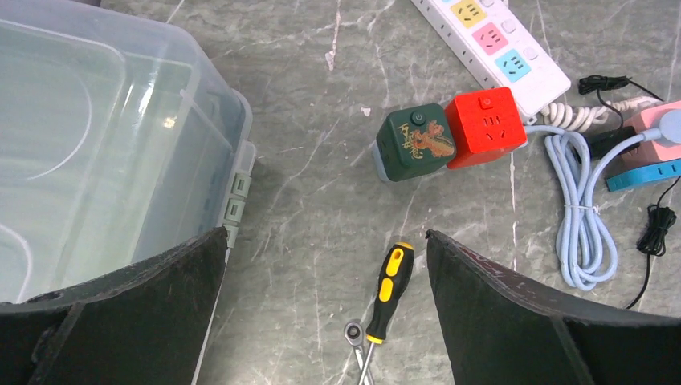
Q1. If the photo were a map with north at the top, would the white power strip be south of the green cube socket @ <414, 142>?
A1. no

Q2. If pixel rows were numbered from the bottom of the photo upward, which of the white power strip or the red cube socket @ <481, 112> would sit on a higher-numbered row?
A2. the white power strip

